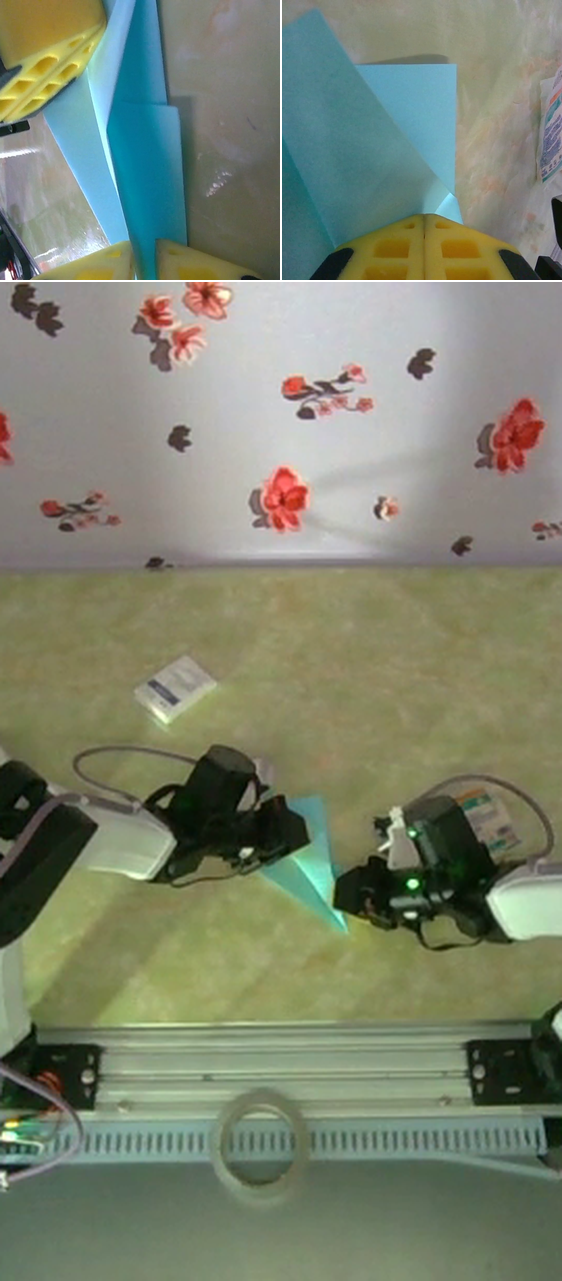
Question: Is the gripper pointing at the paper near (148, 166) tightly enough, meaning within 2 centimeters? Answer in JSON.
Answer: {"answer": false}

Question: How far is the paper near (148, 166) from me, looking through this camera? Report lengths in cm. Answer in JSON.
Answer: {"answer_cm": 8.9}

